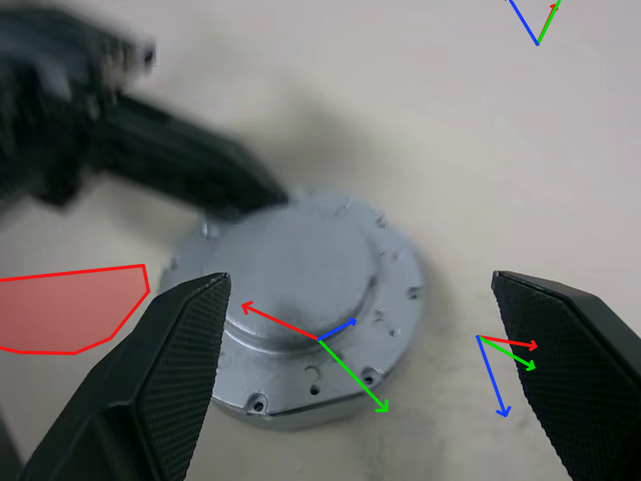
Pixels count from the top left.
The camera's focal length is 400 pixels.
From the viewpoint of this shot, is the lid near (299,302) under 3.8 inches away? No
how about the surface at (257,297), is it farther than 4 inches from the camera Yes
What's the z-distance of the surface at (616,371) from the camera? I'd estimate 2.3 inches.
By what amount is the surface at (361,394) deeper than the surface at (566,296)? It's 2.0 inches farther away.
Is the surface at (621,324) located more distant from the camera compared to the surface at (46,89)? No
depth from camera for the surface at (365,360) 5.0 inches.
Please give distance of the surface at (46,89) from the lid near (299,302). Just about 3.8 inches.
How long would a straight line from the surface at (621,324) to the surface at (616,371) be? I get 0.5 inches.
